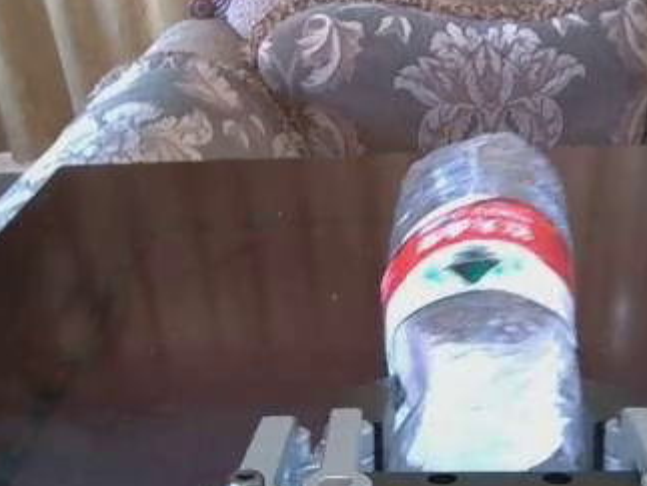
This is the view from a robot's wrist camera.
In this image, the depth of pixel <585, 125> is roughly 1.29m.
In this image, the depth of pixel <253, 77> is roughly 1.32m.
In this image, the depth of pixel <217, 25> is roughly 1.51m.
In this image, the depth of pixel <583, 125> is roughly 1.29m.
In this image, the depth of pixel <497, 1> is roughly 1.37m.
